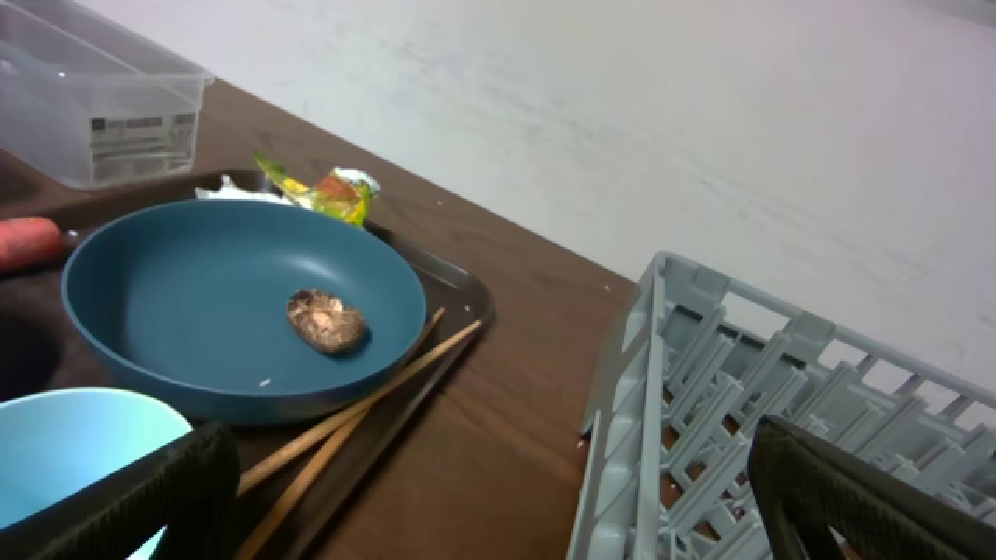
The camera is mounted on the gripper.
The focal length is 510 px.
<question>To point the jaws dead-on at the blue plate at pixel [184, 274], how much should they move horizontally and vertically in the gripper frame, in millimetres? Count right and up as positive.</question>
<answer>-215, -70</answer>
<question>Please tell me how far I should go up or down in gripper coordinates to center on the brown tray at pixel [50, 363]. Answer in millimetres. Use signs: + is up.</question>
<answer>-84</answer>
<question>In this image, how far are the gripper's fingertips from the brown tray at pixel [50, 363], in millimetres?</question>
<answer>298</answer>
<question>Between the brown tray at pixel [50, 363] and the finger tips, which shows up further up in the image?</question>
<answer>the brown tray at pixel [50, 363]</answer>
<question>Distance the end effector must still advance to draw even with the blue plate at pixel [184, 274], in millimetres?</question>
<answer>242</answer>
